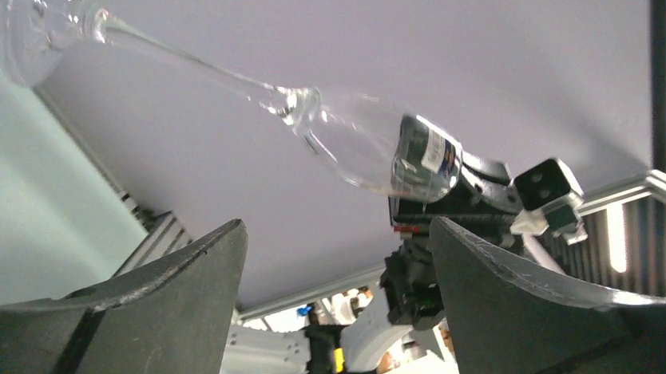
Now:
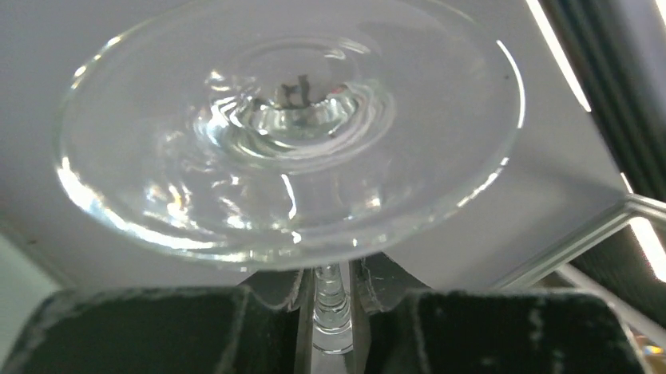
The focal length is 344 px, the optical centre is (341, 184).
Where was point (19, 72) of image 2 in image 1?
out of view
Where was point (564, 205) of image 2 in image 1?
[587, 165]
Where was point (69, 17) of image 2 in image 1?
out of view
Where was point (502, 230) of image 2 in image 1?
hidden
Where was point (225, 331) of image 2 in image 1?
on the gripper
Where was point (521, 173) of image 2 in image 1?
[559, 122]
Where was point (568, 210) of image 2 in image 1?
[588, 170]
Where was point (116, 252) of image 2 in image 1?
[125, 102]
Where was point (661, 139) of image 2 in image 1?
out of view
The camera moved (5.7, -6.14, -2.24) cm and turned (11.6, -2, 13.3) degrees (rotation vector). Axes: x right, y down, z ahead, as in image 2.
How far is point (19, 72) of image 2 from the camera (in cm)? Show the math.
Match in image 1: out of view, so can't triangulate
Depth by eye: about 55.6 cm
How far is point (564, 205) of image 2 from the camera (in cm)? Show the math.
Match in image 1: (587, 165)
Lens distortion: small
Without the rotation = (587, 165) rotated by (-11.6, 2, -13.3) degrees = (600, 176)
Parallax in x = 600 - 564 = 36 px
Pixels from centre = 600 - 341 = 259 px
Depth = (focal length * move right - pixels from centre * move ahead) / parallax = (344 * 5.7 - 259 * (-2.24)) / 36 = (1960.8 - (-580.16)) / 36 = 2540.96 / 36 = 70.6 cm
